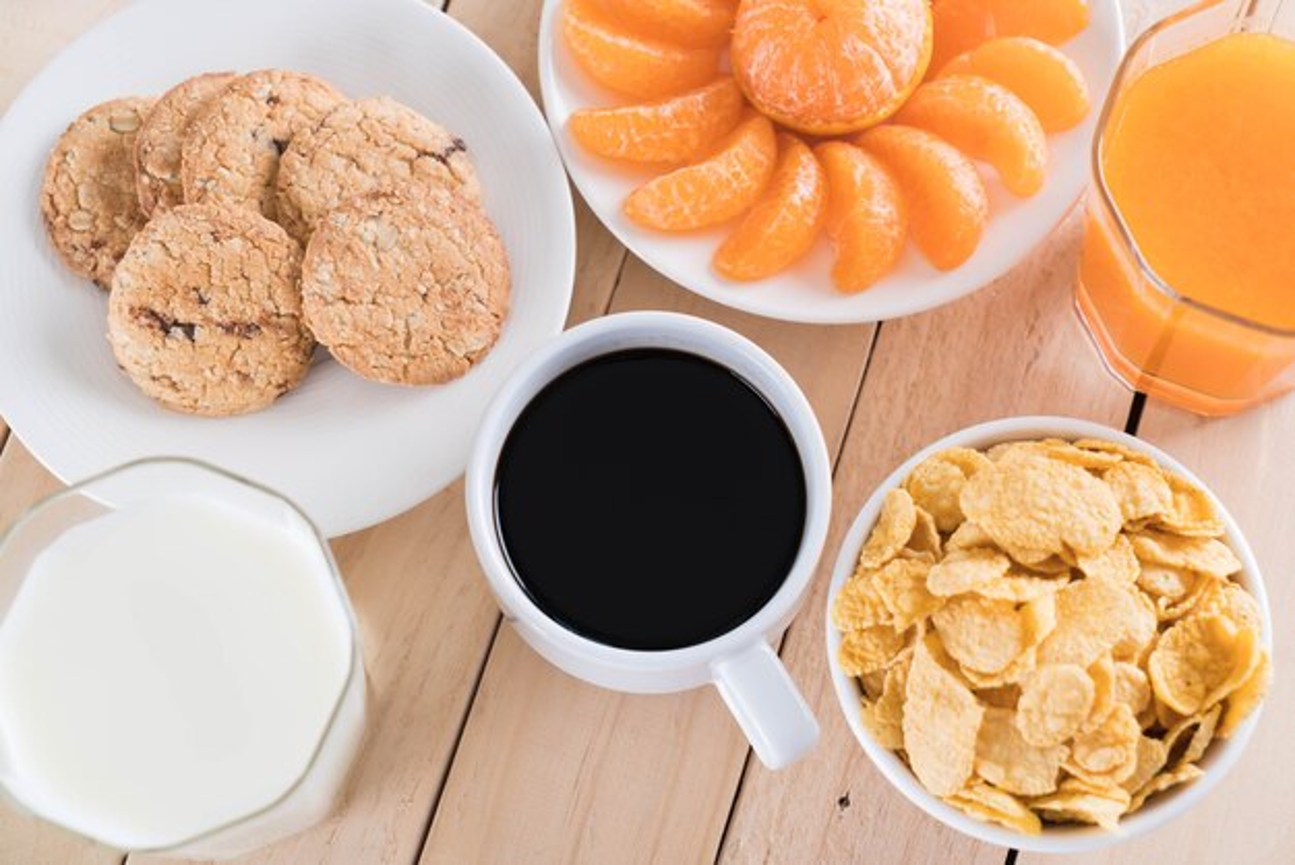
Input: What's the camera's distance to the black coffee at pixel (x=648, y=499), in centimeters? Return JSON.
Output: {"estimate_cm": 54}
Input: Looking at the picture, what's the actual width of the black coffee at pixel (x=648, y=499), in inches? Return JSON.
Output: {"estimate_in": 3}
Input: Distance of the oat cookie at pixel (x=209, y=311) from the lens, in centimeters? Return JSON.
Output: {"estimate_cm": 58}
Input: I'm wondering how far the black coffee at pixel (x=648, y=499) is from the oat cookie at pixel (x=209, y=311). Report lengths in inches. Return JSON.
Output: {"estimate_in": 5}
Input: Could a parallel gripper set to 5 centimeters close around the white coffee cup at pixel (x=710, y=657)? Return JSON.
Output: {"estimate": false}
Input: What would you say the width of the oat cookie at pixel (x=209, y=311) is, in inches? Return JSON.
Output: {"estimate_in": 2}
